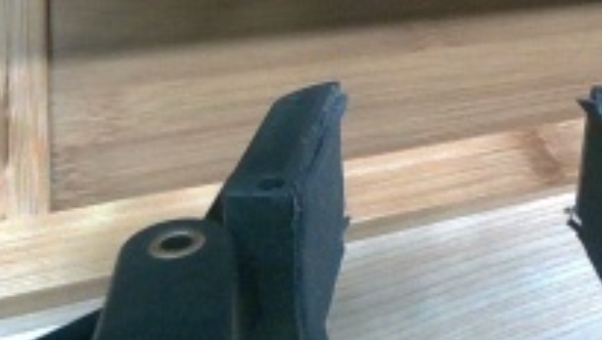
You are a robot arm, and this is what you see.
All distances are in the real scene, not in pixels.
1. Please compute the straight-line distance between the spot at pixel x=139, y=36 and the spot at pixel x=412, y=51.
I get 0.089 m.
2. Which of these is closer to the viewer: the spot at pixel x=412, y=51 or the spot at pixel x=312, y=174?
The spot at pixel x=312, y=174 is the nearer one.
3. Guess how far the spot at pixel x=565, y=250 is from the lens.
It's 0.176 m away.
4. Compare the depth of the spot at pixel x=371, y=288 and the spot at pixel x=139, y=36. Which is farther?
It would be the spot at pixel x=139, y=36.
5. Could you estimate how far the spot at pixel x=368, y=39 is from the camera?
I'd estimate 0.218 m.
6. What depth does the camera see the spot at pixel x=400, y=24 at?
Approximately 0.223 m.
